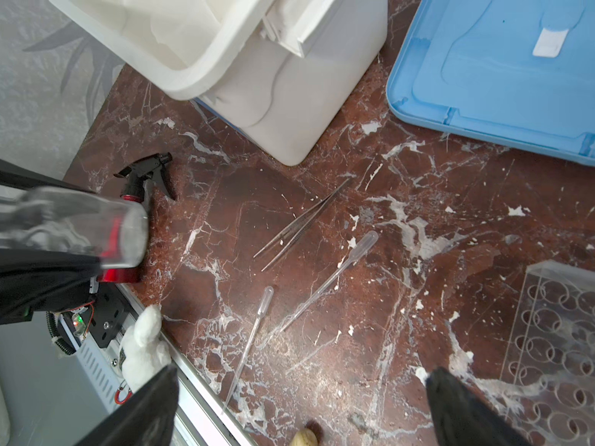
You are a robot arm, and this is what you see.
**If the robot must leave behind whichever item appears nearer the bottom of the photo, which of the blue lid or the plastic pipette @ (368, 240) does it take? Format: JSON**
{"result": "the blue lid"}

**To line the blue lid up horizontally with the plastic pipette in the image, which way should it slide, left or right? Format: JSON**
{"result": "left"}

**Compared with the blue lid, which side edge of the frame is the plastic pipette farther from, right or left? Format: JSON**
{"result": "right"}

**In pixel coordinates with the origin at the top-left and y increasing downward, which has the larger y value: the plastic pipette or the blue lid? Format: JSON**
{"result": "the plastic pipette"}

